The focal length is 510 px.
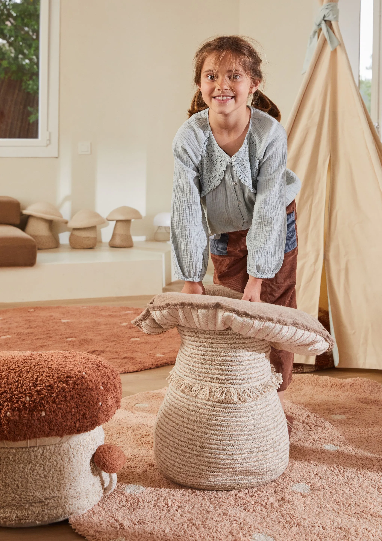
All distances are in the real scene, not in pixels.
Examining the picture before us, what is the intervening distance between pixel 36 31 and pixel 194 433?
3.83 metres

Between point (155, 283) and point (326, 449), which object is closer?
point (326, 449)

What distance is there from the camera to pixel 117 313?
282cm

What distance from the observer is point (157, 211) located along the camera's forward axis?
434cm

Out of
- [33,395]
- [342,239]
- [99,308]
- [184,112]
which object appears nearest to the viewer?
[33,395]

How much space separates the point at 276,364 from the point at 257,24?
3125 millimetres

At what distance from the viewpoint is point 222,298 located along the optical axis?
106 centimetres

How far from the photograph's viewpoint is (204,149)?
123 cm

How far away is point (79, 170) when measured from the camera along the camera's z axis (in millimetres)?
4156

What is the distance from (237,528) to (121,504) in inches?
9.4

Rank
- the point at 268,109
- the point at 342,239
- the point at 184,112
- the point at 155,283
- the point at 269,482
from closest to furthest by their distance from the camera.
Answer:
the point at 269,482, the point at 268,109, the point at 342,239, the point at 155,283, the point at 184,112

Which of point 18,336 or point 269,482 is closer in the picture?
point 269,482

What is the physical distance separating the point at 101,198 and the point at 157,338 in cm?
211

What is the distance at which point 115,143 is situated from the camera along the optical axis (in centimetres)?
419

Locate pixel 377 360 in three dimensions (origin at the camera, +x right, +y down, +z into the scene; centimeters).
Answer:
(72, 34, 197)

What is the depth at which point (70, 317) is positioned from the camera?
272 centimetres

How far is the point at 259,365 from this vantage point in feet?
3.71

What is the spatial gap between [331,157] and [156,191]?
2.48 metres

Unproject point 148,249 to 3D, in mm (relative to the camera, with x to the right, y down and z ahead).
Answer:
(-323, -159, 3877)

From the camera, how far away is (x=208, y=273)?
4172 millimetres

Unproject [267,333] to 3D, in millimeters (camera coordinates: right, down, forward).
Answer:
(155, 126, 1034)

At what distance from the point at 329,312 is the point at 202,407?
1098 mm

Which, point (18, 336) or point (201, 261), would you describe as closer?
point (201, 261)
